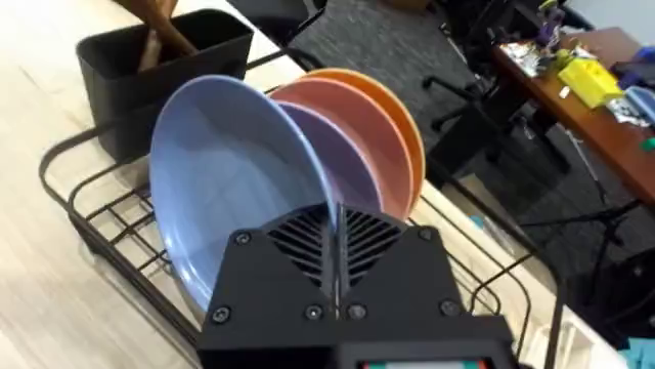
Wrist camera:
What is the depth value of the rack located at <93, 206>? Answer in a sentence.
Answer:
The rack located at <93, 206> has a depth from the camera of 13.5 inches.
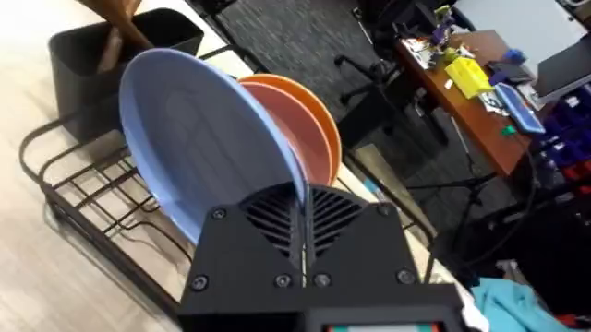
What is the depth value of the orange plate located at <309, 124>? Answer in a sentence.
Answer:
The orange plate located at <309, 124> has a depth from the camera of 13.9 inches.
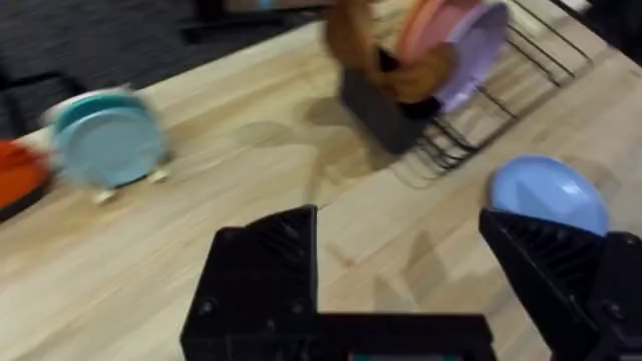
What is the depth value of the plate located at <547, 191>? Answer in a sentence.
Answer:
The plate located at <547, 191> has a depth from the camera of 22.3 inches.
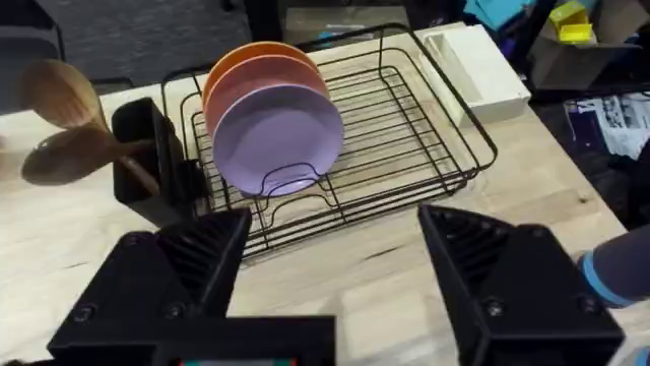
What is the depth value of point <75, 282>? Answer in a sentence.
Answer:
Point <75, 282> has a depth from the camera of 19.1 inches.
